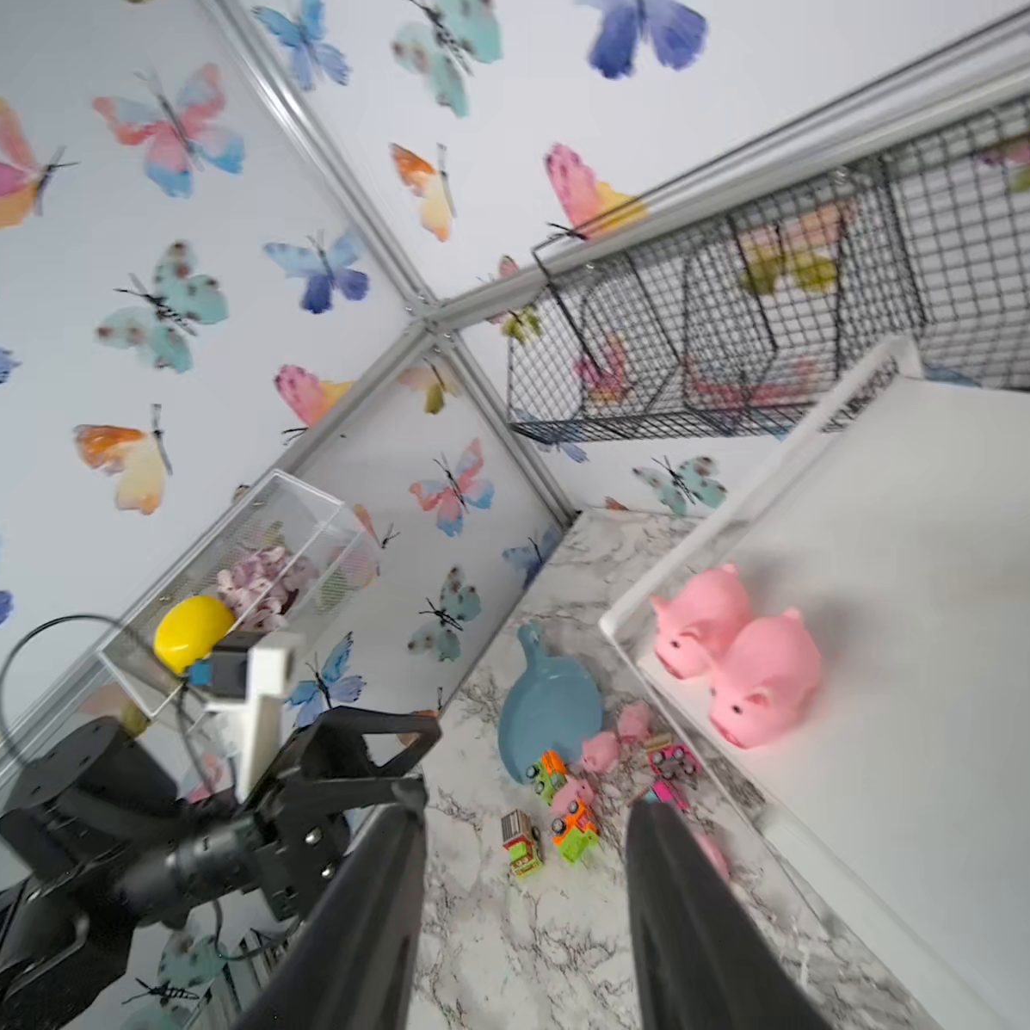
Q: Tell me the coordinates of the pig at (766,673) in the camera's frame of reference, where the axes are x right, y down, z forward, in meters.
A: (0.092, 0.054, 0.206)
